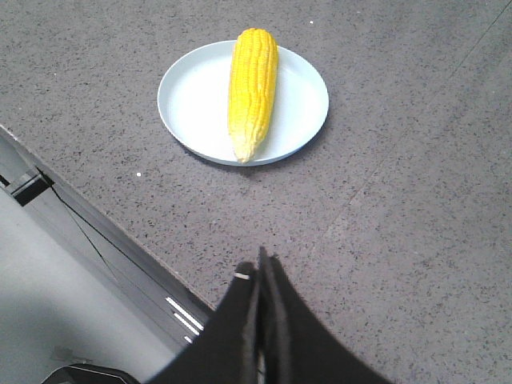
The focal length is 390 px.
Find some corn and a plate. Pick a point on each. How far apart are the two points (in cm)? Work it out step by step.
Corn: pixel (253, 76), depth ≈ 39.8 cm
Plate: pixel (193, 90), depth ≈ 45.0 cm
Difference across the image ≈ 6.8 cm
Depth difference = 45.0 − 39.8 = 5.2 cm
Straight-line distance = √(difference across the image² + depth difference²) = √(6.8² + 5.2²) = 8.6 cm
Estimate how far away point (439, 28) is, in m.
0.540
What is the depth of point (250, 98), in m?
0.383
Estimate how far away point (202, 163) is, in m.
0.396
